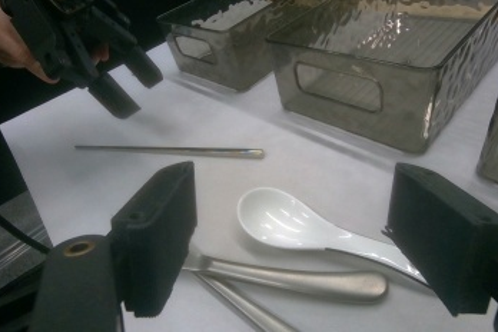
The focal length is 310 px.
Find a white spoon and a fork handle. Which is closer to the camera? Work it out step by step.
White spoon: at (278, 221), depth ≈ 21.4 cm
Fork handle: at (357, 286), depth ≈ 17.6 cm
Comparison: 17.6 < 21.4
Answer: fork handle
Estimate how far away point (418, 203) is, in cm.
8.6
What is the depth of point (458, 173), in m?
0.224
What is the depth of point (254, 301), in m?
0.189
